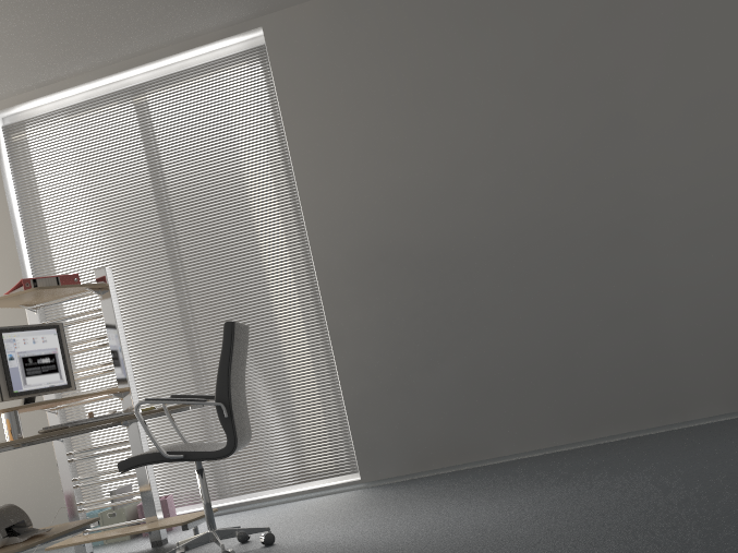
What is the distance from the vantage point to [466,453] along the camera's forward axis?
18.7ft

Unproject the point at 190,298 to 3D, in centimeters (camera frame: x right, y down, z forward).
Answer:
(-115, 14, 624)

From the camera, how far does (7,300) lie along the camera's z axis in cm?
506

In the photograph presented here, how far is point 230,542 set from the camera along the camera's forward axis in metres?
4.80

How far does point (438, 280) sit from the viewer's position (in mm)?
5778

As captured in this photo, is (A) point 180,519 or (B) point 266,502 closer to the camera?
(A) point 180,519

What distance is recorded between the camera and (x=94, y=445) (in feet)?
20.9

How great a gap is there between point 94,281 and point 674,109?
378 cm

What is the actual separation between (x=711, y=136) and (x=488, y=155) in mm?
1240

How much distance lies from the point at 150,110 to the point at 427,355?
7.97 feet

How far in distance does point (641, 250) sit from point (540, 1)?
1560 mm

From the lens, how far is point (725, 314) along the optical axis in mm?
5376

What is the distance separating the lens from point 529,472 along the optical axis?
195 inches

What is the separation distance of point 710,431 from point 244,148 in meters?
3.25

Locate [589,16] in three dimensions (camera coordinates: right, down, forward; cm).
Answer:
(126, -149, 562)

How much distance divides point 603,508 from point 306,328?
2815 mm

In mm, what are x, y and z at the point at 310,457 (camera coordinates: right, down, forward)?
(-369, 1133, 6004)

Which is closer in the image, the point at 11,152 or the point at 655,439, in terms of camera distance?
the point at 655,439

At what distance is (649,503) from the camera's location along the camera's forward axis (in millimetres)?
3511

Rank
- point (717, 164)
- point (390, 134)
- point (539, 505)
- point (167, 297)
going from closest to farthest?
point (539, 505) → point (717, 164) → point (390, 134) → point (167, 297)

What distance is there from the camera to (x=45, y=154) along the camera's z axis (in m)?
6.54

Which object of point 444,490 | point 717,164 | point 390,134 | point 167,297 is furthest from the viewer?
point 167,297
